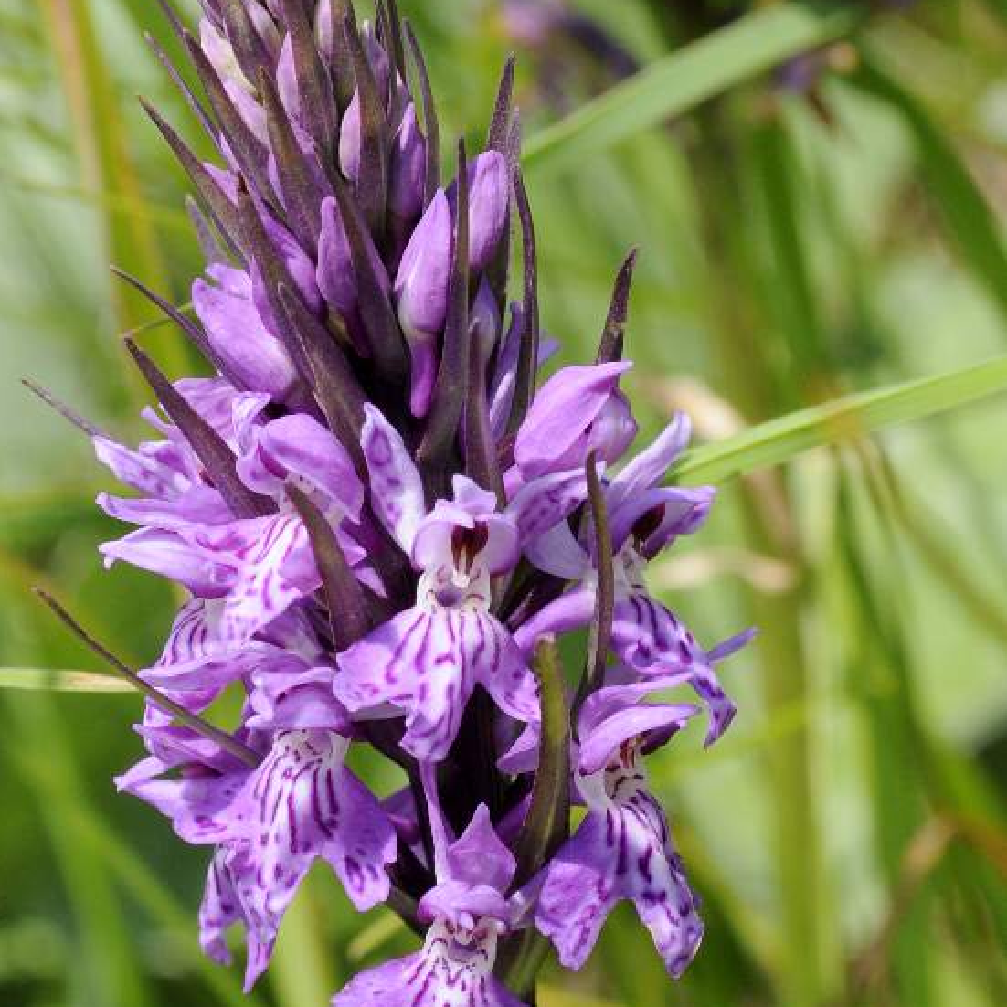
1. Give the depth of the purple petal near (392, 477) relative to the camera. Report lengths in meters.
~0.140 meters
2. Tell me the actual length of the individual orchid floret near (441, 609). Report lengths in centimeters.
~1.7 centimeters
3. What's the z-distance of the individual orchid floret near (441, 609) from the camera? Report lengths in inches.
~5.5 inches
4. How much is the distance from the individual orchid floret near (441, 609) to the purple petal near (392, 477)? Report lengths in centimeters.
~0.7 centimeters
